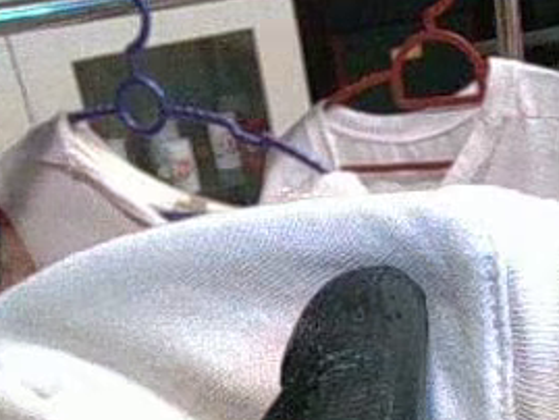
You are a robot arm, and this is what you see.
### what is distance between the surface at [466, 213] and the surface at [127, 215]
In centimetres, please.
54.5 cm.

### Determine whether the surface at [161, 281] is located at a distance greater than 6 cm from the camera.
Yes.

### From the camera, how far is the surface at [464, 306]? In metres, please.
0.092 m.

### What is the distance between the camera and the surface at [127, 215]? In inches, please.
24.6 in.

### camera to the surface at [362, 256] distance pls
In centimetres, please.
10.4 cm.

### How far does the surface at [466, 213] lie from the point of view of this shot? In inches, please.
3.7 in.

